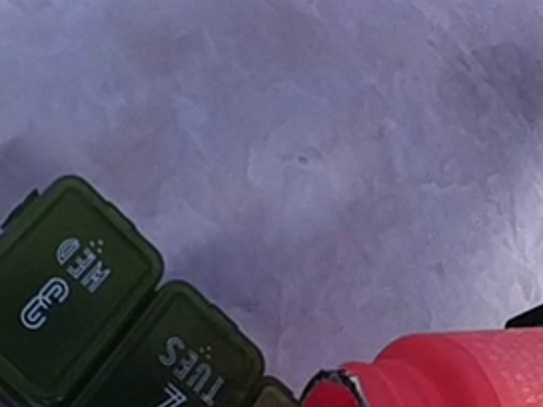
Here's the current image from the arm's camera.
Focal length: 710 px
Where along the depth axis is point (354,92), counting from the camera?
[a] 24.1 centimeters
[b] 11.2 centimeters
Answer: a
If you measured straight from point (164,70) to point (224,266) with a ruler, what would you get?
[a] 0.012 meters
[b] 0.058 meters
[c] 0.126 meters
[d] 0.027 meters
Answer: b
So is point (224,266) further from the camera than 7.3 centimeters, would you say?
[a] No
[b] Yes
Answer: b
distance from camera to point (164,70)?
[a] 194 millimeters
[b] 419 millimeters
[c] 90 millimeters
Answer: a
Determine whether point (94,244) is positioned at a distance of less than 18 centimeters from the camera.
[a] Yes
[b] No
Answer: a
